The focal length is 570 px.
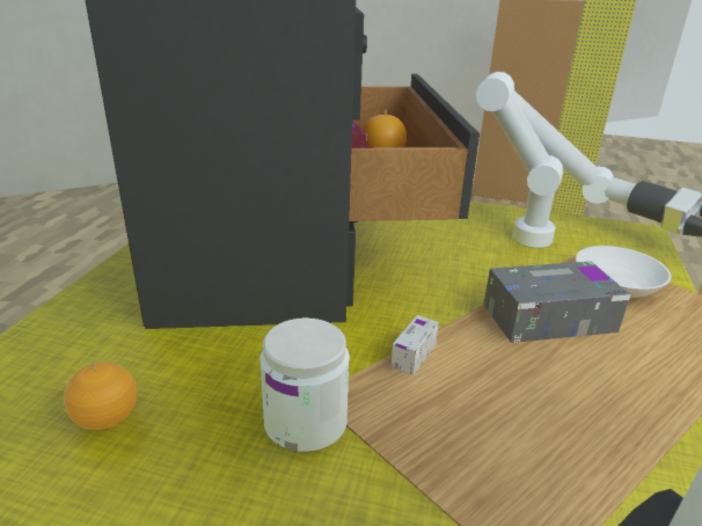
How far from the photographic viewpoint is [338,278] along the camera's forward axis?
0.76 m

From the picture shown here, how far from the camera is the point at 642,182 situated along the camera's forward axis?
3.301 ft

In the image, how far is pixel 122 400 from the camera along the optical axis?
58.7cm

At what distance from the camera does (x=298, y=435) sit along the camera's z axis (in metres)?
0.57

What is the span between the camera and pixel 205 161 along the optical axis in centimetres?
66.6

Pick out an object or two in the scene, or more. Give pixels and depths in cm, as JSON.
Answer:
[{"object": "jar", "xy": [305, 384], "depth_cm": 53.8}, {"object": "box", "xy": [554, 301], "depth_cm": 74.0}, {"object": "bowl", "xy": [628, 269], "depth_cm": 92.5}]

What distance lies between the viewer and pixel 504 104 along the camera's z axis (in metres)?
0.93

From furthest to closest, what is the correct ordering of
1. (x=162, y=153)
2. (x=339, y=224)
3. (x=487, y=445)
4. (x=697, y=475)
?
(x=339, y=224)
(x=162, y=153)
(x=487, y=445)
(x=697, y=475)

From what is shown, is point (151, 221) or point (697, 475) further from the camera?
point (151, 221)

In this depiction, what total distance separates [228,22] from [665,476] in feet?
2.11

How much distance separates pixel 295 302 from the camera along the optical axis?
772 millimetres

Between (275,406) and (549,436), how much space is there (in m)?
0.30

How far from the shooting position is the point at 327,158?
0.68 metres

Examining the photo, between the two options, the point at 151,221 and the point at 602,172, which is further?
the point at 602,172

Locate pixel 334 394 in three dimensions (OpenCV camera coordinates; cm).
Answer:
(-1.7, 12.9, 55.8)

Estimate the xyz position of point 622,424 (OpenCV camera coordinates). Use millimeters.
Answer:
(300, 179, 635)

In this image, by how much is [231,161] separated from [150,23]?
0.540 feet

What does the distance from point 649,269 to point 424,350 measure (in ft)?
1.43
